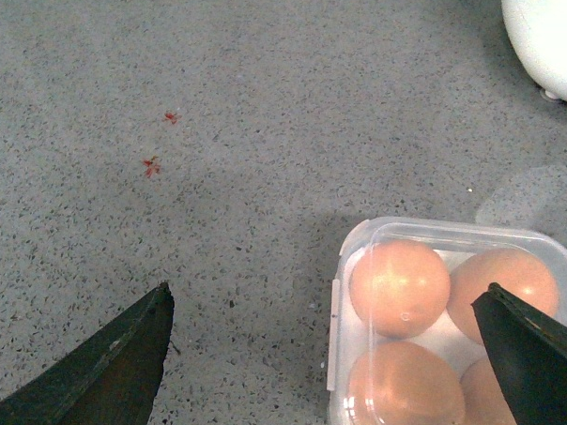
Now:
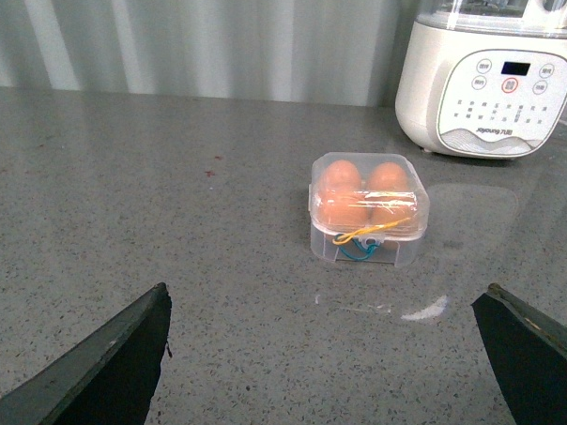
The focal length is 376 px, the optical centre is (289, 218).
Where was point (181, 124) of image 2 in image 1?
[118, 19]
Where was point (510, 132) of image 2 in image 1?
out of view
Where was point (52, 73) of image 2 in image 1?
out of view
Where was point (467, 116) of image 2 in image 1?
out of view
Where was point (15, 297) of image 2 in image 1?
out of view
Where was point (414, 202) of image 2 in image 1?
out of view
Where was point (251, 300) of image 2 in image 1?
out of view
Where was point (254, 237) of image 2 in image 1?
[219, 382]
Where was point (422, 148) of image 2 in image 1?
[542, 89]
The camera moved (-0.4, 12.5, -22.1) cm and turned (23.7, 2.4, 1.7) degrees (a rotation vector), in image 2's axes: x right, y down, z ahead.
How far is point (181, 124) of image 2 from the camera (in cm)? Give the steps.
In image 1: (118, 19)
Lens distortion: small
Without the rotation = (118, 19) rotated by (-23.7, -2.4, -1.7) degrees = (116, 193)
Disparity in y = 193 - 124 = 69 px
Pixels from centre = 193 - 218 = -25 px
Depth = (focal length * move down - pixels from centre * move ahead) / disparity = (376 * 12.5 - (-25) * (-22.1)) / 69 = (4700 - 552.5) / 69 = 4147.5 / 69 = 60.1 cm
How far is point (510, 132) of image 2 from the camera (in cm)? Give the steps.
In image 1: out of view, so can't triangulate
Depth by eye ~ 47.7 cm
